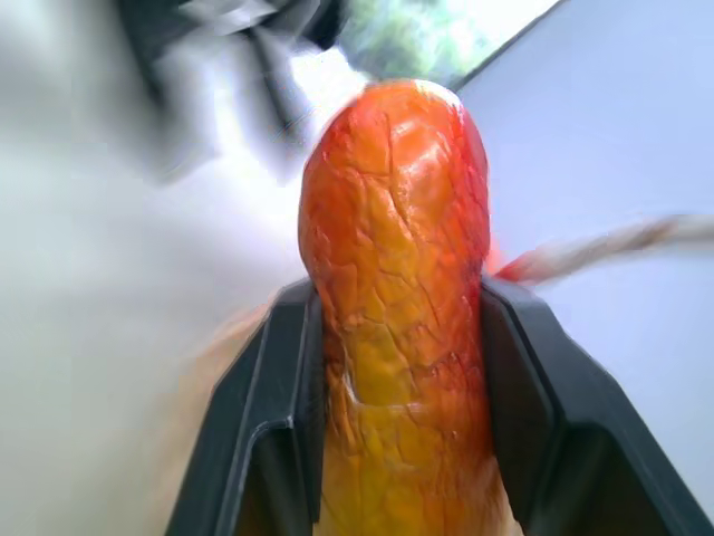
I'd like the distance from the camera to the surface at (399, 336).
Answer:
Approximately 7.1 centimetres.
I'd like the distance from the camera to the surface at (440, 390).
Answer:
Approximately 7.0 centimetres.
Please report the distance between the lens and the mango.
Answer:
Approximately 7.3 centimetres.
